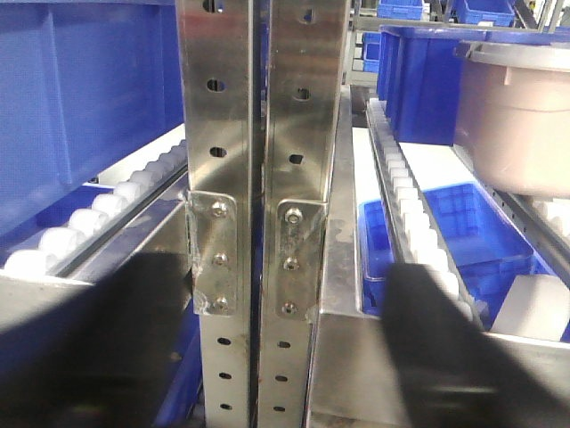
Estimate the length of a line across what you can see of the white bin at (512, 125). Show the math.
Physical size ≈ 15.3 cm
Edges: (512, 45), (512, 192)
Size in the image = 192 - 45 = 147 px
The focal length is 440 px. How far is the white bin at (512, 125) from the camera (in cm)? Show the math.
Distance = focal length * physical size / size in the image = 440 * 15.3 / 147 = 45.8 cm
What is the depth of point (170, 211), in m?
0.33
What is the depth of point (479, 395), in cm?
6.7
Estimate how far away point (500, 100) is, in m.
0.45
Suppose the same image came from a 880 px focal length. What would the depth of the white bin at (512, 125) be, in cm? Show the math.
Distance = focal length * physical size / size in the image = 880 * 15.3 / 147 = 91.6 cm
